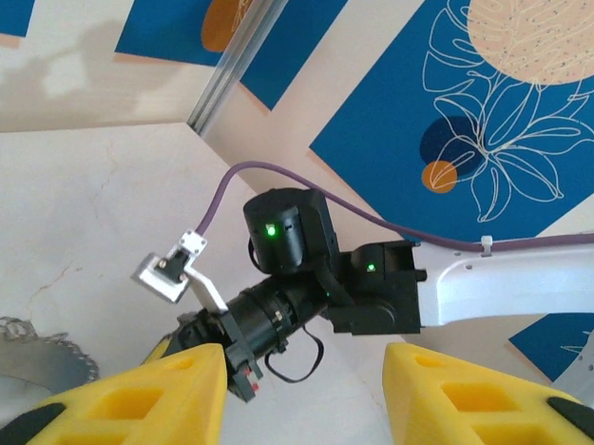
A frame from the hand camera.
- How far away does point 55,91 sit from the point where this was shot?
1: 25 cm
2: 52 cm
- 2
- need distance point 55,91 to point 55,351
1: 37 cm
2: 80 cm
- 1
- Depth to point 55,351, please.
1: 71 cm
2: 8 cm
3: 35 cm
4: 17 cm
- 3
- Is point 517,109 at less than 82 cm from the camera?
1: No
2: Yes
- 2
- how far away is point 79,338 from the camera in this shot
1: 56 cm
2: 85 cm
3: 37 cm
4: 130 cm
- 3
